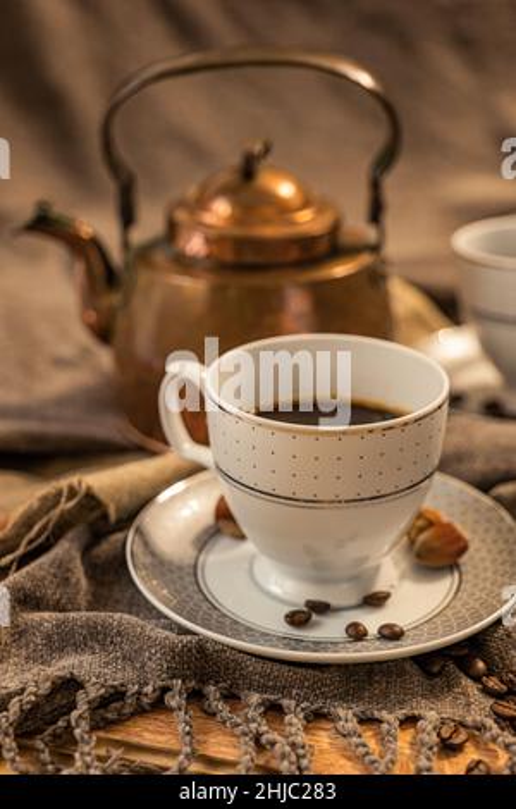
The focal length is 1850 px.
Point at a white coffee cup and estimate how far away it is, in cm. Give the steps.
Location: (315, 465)
Edges: (171, 444), (432, 475)
Size in pixels = √((432 − 171)² + (475 − 444)²) = 263 px
Actual size ≈ 10.6 cm
Distance from the camera = focal length × actual size ÷ size in pixels = 1850 × 10.6 ÷ 263 = 74.6 cm
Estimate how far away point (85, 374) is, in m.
1.02
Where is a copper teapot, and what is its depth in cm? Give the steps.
Location: (229, 247)
Edges: (92, 329), (398, 143)
Size in pixels = √((398 − 92)² + (329 − 143)²) = 358 px
Actual size ≈ 17.4 cm
Distance from the camera = focal length × actual size ÷ size in pixels = 1850 × 17.4 ÷ 358 = 89.9 cm
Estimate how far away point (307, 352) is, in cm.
79.4
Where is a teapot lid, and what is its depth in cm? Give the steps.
Location: (253, 216)
Edges: (171, 214), (337, 219)
Size in pixels = √((337 − 171)² + (219 − 214)²) = 166 px
Actual size ≈ 8.1 cm
Distance from the camera = focal length × actual size ÷ size in pixels = 1850 × 8.1 ÷ 166 = 90.3 cm
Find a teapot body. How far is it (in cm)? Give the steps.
Location: (234, 312)
Edges: (114, 339), (382, 277)
Size in pixels = √((382 − 114)² + (339 − 277)²) = 275 px
Actual size ≈ 13.4 cm
Distance from the camera = focal length × actual size ÷ size in pixels = 1850 × 13.4 ÷ 275 = 90.1 cm
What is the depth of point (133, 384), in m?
0.92
